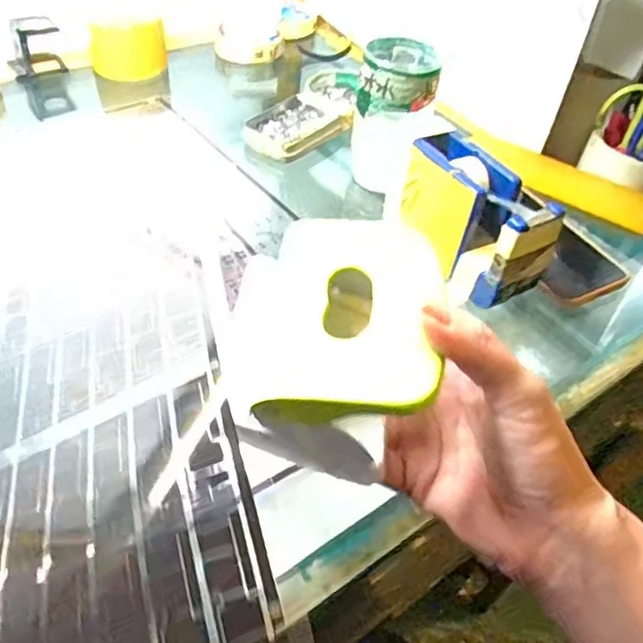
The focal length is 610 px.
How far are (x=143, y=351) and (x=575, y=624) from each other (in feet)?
0.718

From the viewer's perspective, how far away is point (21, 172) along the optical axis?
0.589m

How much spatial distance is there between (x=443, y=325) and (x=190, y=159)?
16.26 inches

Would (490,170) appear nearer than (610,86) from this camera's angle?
Yes

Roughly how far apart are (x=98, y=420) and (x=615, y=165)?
53.4 cm

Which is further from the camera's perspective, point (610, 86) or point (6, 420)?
point (610, 86)

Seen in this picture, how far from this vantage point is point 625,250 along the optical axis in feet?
1.886

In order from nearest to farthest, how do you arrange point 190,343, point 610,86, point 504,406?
point 504,406
point 190,343
point 610,86

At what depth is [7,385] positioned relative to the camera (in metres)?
0.301

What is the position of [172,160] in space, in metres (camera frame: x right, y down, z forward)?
(-0.141, -0.153, 0.574)

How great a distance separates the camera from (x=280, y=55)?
0.731 m

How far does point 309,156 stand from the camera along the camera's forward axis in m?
0.562

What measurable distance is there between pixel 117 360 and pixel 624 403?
1.518 ft

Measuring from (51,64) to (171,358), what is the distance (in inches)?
21.72

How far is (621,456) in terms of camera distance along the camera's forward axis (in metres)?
0.566

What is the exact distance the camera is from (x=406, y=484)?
0.934 ft

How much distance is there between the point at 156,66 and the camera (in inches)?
26.84

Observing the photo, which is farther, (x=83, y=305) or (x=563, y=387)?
(x=563, y=387)

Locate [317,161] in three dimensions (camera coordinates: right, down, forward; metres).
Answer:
(-0.003, -0.147, 0.559)

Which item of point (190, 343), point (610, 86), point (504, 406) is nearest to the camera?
point (504, 406)

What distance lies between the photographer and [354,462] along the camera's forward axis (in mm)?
255

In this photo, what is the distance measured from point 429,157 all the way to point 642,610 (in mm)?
312

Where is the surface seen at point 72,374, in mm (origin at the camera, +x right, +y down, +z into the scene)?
(-119, 25, 289)
